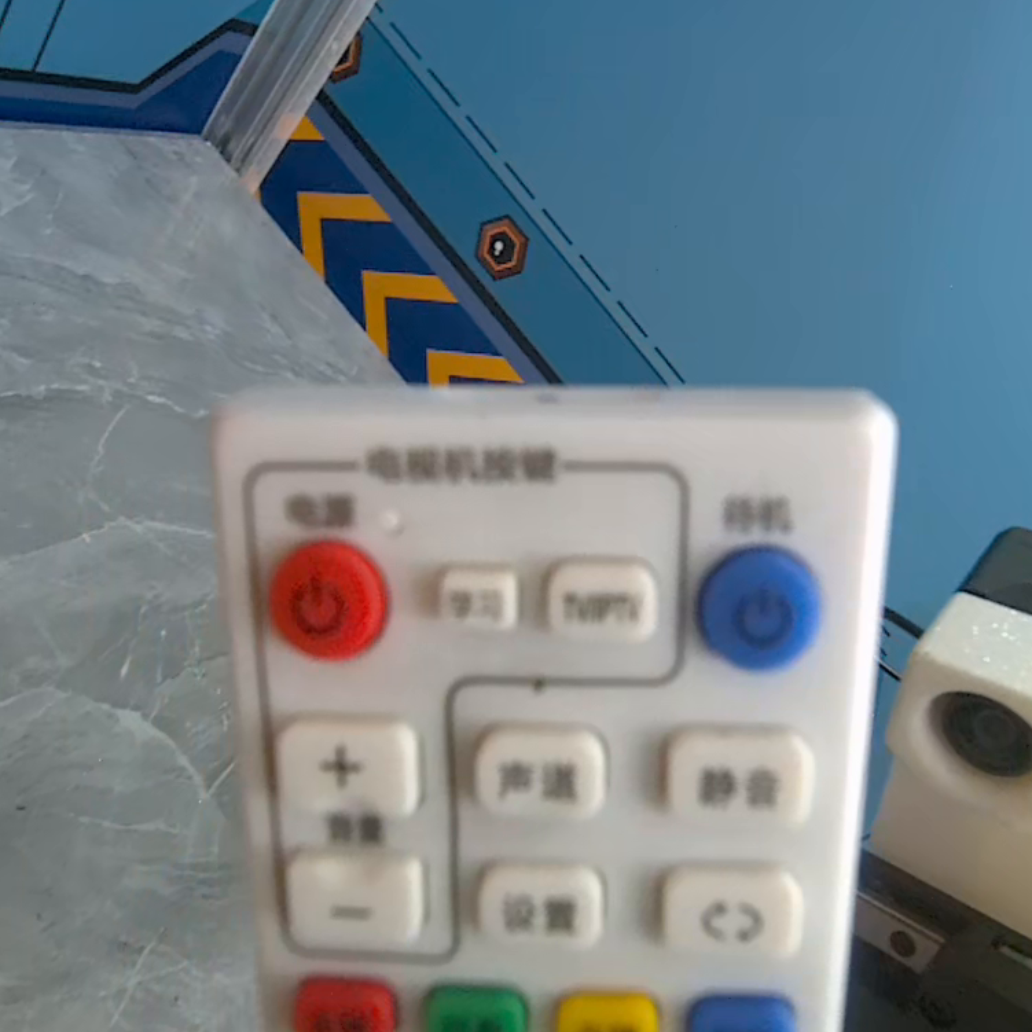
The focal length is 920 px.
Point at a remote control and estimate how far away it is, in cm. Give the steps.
Position in the image: (559, 592)
Endpoints: (252, 901), (851, 901)
Apparent size = 851 - 252 = 599 px
True size ≈ 4.7 cm
Depth = focal length * true size / apparent size = 920 * 4.7 / 599 = 7.2 cm
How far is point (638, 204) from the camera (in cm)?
69.4
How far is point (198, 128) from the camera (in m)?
0.76
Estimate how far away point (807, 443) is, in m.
0.06
